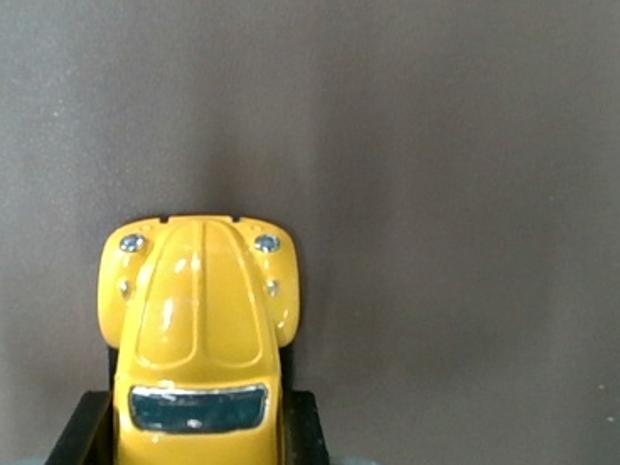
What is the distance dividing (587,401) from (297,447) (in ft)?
0.312

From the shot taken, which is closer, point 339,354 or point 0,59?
point 0,59

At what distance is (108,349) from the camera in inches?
6.33

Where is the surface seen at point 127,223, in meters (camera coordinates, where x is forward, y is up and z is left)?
(0.162, 0.002, 0.046)

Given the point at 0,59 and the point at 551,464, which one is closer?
the point at 0,59

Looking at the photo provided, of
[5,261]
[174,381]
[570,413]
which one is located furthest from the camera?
[570,413]

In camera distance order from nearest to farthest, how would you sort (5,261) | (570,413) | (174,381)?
(174,381) < (5,261) < (570,413)

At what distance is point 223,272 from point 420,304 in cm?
6.0

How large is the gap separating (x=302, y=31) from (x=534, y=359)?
0.107 m

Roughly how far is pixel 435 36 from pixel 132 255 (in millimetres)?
93

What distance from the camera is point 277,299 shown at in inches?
5.93

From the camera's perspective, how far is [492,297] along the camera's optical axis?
0.181m

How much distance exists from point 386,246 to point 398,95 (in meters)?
0.039

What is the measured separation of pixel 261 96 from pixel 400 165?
0.130 feet

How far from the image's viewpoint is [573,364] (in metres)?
0.188

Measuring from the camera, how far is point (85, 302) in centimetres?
16.4

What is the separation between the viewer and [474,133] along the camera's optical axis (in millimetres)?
172

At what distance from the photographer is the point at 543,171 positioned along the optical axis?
177 mm

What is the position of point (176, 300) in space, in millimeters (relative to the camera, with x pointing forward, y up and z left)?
(140, -15, 29)

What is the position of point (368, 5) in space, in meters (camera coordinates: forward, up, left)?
(0.162, 0.057, -0.014)

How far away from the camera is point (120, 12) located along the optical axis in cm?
15.2

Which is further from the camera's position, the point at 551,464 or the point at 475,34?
the point at 551,464

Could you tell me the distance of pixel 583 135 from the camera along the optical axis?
177mm
